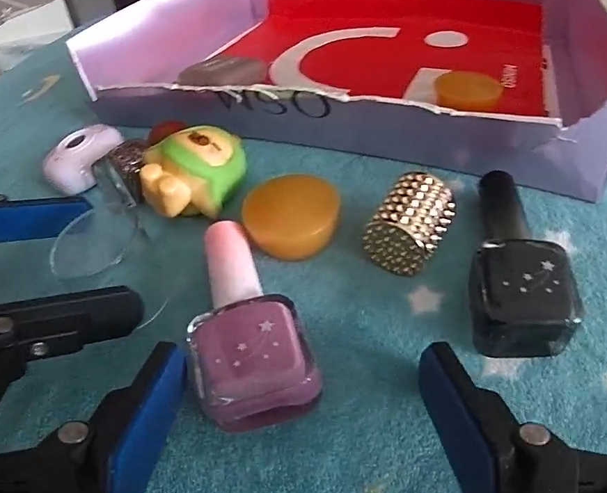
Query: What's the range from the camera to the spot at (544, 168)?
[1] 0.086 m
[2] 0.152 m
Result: 2
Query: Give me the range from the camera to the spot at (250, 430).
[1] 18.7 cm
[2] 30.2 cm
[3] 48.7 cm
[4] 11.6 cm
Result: 4
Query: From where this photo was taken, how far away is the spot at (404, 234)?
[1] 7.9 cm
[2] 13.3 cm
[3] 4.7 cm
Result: 2
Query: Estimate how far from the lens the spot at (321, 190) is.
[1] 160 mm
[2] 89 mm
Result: 1
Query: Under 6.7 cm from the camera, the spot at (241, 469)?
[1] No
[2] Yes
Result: 1
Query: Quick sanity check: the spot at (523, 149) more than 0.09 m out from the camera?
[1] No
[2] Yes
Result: 2
